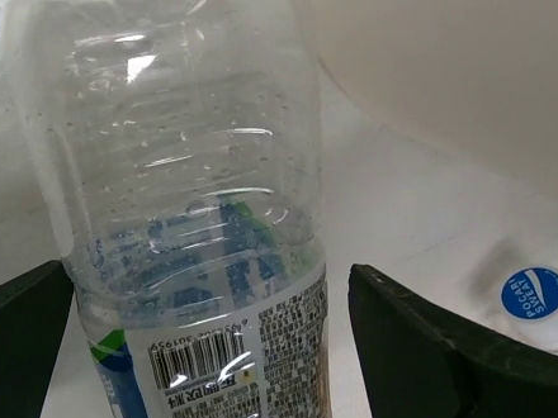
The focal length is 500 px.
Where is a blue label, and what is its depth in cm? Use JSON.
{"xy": [534, 291], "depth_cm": 20.6}
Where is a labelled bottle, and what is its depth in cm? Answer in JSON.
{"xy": [165, 91], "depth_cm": 14.9}
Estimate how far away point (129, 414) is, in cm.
11.9
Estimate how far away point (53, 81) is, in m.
0.14
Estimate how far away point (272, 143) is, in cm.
16.8
